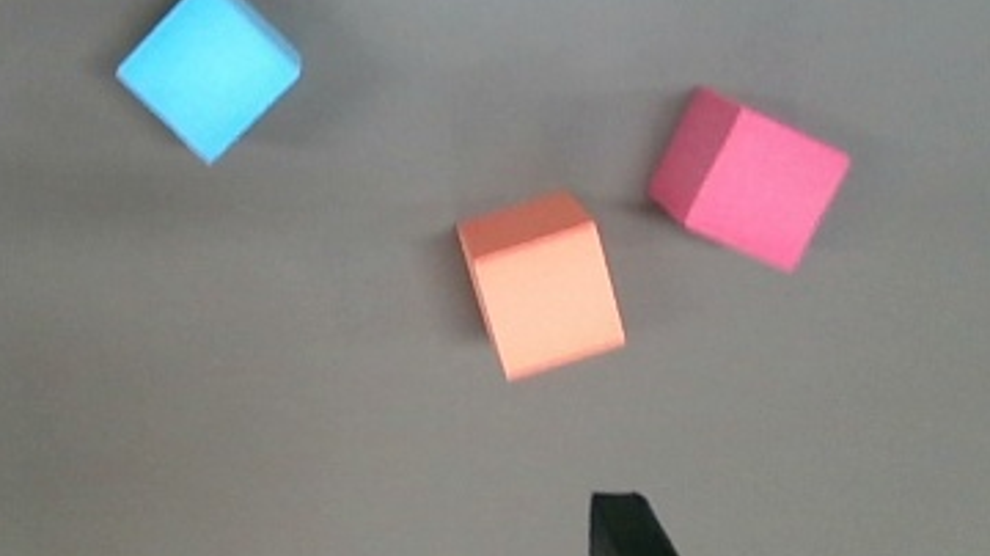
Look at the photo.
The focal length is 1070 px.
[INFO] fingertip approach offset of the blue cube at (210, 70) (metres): 0.320
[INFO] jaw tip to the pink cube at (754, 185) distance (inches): 15.5
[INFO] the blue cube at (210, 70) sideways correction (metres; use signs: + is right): -0.047
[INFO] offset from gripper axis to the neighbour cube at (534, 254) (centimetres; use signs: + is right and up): [10.1, -3.8]
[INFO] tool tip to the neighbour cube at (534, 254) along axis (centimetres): 33.0
